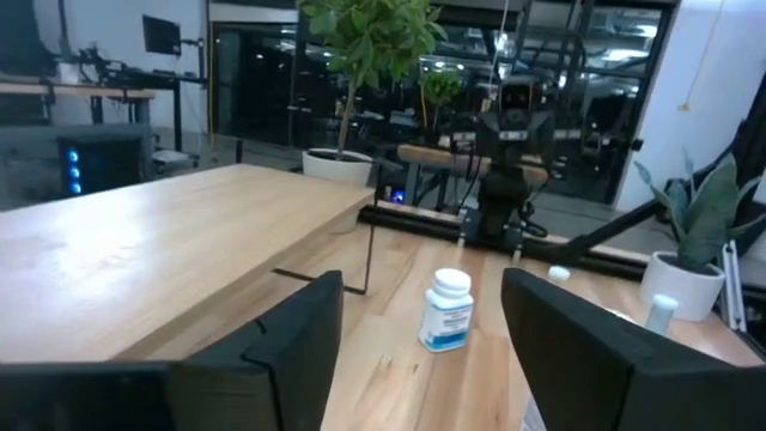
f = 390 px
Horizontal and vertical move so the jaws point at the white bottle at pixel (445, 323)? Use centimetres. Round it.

Right 5cm and down 19cm.

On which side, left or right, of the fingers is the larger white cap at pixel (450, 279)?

Right.

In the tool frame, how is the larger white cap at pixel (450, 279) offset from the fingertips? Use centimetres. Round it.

Right 6cm, down 15cm and forward 27cm.

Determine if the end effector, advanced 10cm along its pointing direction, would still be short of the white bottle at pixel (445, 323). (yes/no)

Yes.

